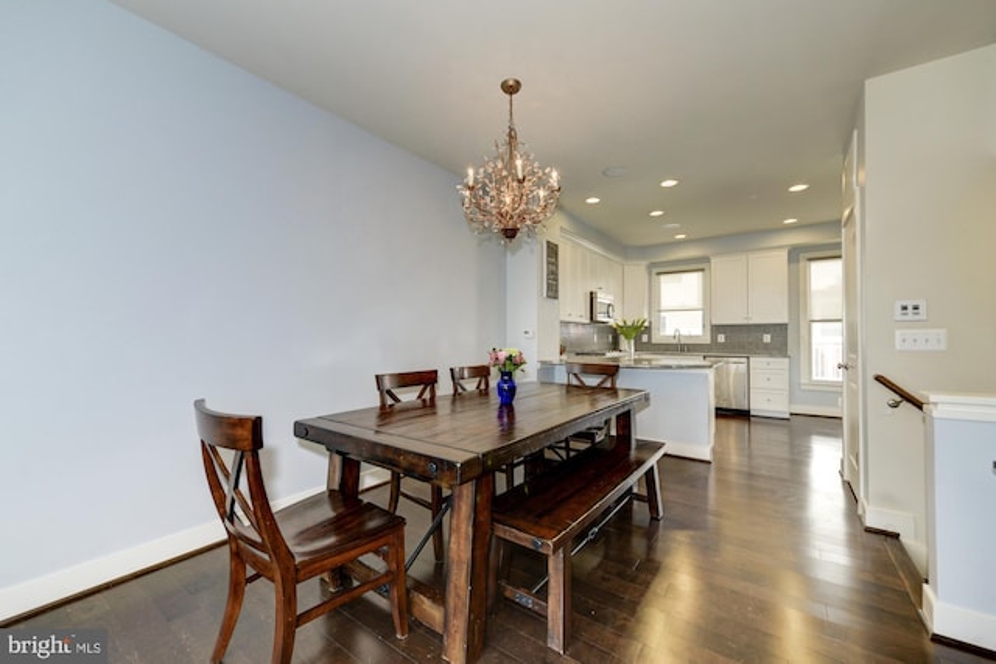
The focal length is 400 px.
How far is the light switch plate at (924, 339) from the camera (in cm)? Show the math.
Endpoints: (895, 339), (946, 339)
True size ~ 30.3 cm
Size in the image = 946 - 895 = 51 px
Depth = focal length * true size / size in the image = 400 * 30.3 / 51 = 237.6 cm
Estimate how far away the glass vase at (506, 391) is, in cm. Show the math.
Endpoints: (506, 371), (506, 406)
True size ~ 20.3 cm
Size in the image = 406 - 371 = 35 px
Depth = focal length * true size / size in the image = 400 * 20.3 / 35 = 232.0 cm
